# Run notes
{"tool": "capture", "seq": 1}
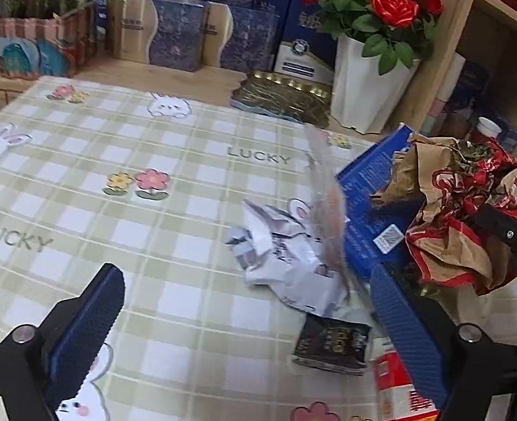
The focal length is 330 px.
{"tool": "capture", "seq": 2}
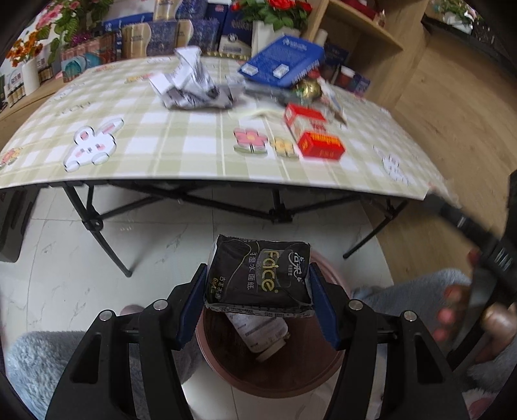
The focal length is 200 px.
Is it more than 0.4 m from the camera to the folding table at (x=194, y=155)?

no

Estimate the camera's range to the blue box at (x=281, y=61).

about 0.301 m

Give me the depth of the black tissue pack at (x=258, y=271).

about 0.110 m

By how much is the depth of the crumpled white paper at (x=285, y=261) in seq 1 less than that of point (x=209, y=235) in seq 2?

0.413 m

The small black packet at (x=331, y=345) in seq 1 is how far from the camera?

about 0.262 m

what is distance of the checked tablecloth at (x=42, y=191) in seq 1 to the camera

about 0.332 m

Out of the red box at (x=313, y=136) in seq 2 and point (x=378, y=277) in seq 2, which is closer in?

the red box at (x=313, y=136) in seq 2

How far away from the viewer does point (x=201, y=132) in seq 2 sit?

about 0.212 m

